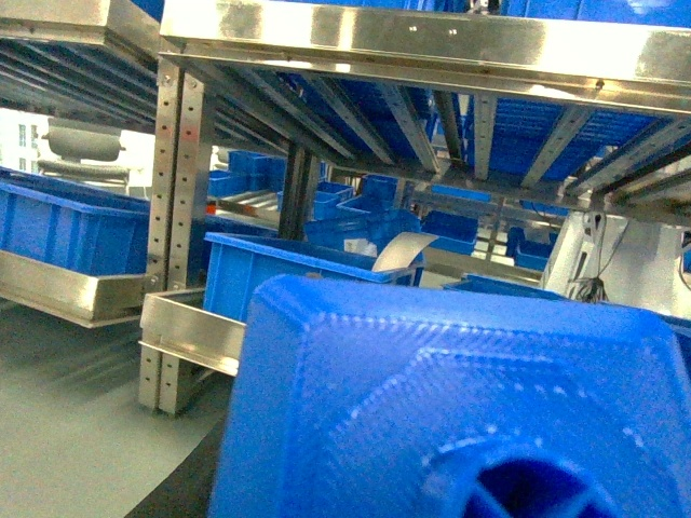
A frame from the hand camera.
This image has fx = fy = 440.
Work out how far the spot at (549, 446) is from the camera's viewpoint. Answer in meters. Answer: 0.060
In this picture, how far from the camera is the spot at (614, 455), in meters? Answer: 0.060
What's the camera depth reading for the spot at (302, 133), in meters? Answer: 1.310
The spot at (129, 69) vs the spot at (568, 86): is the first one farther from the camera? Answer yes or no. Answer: yes
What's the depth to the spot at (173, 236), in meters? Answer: 0.974
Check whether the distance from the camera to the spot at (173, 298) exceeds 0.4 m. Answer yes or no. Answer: yes
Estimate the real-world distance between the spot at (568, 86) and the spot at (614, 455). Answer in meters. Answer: 0.673
